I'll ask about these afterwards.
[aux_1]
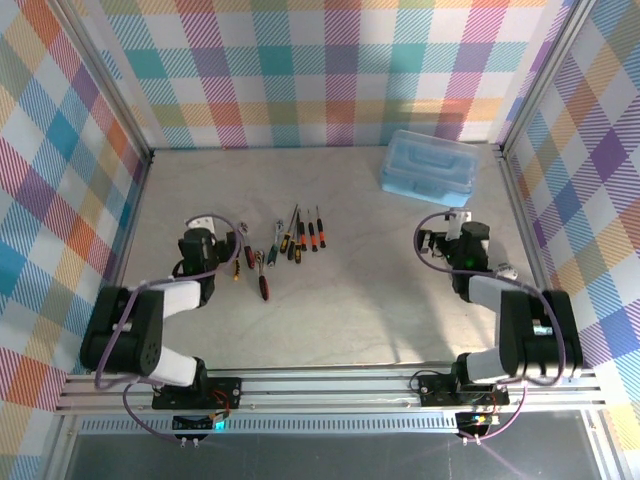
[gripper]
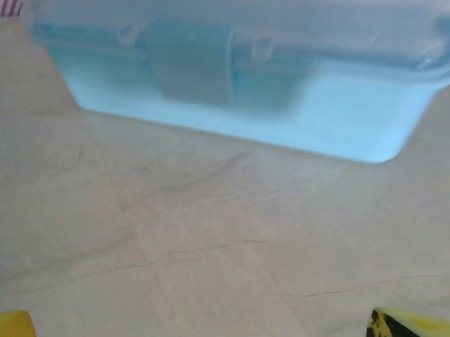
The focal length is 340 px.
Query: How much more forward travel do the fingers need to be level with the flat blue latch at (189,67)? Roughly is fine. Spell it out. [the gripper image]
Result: One hundred forty millimetres.
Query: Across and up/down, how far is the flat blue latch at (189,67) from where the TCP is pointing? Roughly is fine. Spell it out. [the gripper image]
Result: Left five millimetres, up fifty-six millimetres.
